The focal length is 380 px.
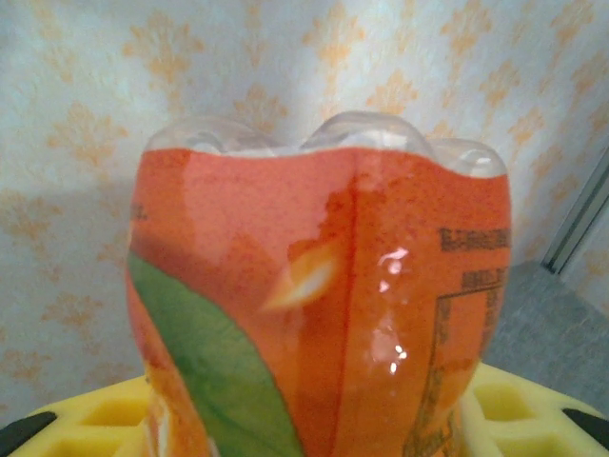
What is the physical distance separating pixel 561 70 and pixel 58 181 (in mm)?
556

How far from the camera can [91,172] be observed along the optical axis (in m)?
0.318

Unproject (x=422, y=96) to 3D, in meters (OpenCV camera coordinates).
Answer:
(0.130, -0.141, 0.395)

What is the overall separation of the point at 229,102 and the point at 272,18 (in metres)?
0.075

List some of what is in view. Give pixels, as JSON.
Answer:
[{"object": "orange bottle", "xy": [324, 305]}]

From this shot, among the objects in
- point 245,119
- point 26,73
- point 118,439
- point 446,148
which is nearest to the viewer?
point 118,439

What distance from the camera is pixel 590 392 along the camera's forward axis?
0.501 metres

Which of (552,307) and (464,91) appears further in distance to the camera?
(552,307)

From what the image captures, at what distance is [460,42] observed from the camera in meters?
0.373

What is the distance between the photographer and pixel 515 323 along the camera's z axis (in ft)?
1.932

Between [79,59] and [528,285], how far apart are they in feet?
2.347

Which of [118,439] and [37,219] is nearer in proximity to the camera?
[118,439]

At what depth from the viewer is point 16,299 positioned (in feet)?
1.190

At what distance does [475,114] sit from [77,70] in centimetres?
40.5

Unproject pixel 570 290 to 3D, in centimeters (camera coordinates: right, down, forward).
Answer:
(47.1, 10.7, 64.4)

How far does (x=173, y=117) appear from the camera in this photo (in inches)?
12.43

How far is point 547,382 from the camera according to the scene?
0.511m

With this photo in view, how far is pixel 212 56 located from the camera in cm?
29.9
